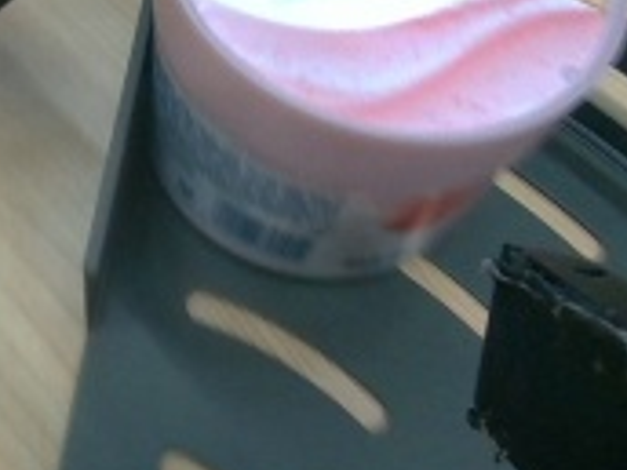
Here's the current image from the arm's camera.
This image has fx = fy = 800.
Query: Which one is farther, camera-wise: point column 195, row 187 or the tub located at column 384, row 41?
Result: Point column 195, row 187 is the farther one.
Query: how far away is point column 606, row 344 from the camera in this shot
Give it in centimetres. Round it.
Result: Somewhere near 8 centimetres.
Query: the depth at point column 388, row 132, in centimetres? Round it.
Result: It's roughly 15 centimetres from the lens.
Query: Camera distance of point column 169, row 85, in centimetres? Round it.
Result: Maybe 17 centimetres.
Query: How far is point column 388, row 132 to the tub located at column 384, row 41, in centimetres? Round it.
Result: About 2 centimetres, straight-line.
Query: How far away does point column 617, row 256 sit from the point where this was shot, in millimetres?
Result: Estimated at 236 millimetres.
